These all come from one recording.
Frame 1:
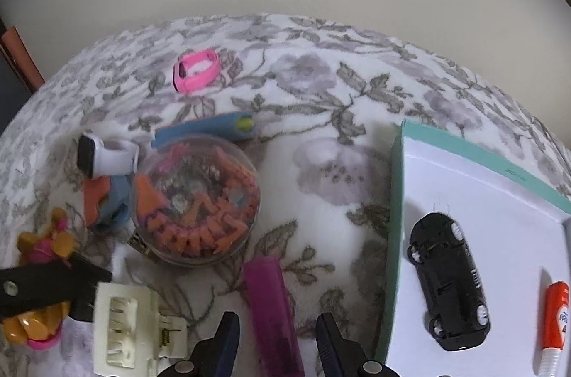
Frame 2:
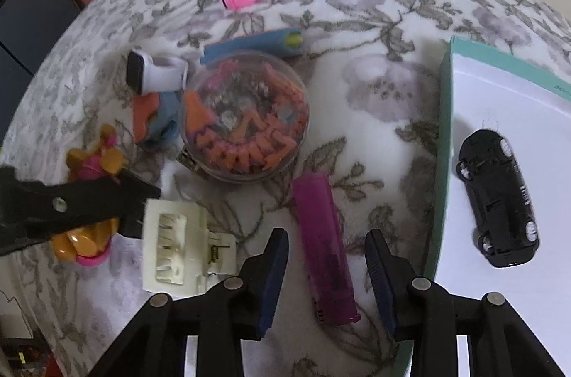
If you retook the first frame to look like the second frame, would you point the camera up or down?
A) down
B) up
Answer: A
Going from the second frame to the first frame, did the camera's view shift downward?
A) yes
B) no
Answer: B
